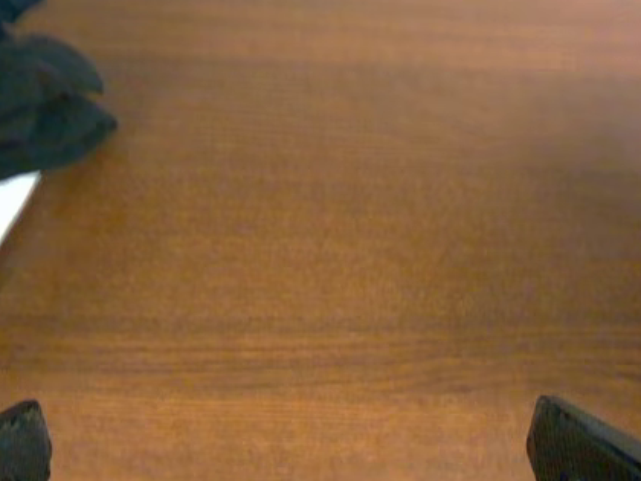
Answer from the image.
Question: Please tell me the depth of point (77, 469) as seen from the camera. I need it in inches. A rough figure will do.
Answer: 10

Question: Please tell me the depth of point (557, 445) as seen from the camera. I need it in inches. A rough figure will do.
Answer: 3

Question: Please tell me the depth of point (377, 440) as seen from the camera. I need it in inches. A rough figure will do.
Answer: 10

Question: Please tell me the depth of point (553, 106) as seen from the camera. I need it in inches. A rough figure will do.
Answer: 16

